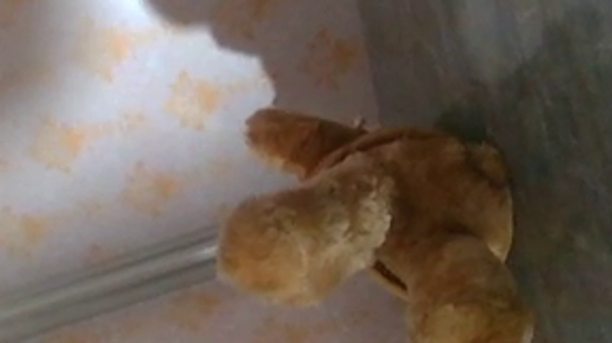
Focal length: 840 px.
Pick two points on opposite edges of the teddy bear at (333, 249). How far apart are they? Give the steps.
Physical span ≈ 14.8 cm
Edge pixels: (221, 235), (511, 273)
Apparent span = √((511 − 221)² + (273 − 235)²) = 292 px
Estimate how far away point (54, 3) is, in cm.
67.7
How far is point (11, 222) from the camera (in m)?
0.75
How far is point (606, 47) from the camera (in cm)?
33.9
